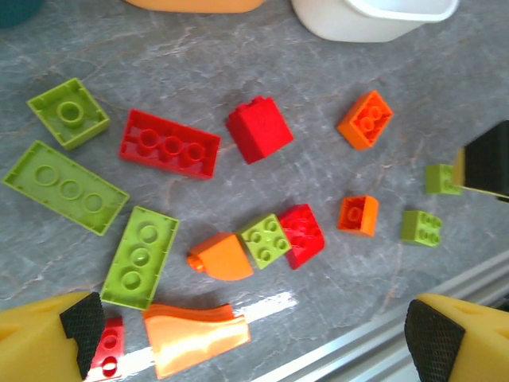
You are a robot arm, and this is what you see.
fingertips to the lime square brick seen at (266, 240) ... 6 inches.
left/right shift for the long lime brick seen at (65, 187) ... Left 5 inches.
fingers to the long lime brick seen at (65, 187) forward along the tool axis ... 4 inches.
tool tip to the red sloped brick seen at (302, 235) ... 7 inches.
the long red brick seen at (169, 145) distance (gripper tips) ... 6 inches.
approach-axis distance from fingertips to the small red brick seen at (107, 350) ... 2 inches.
the small red brick seen at (107, 350) lateral offset from jaws ... Left 4 inches.
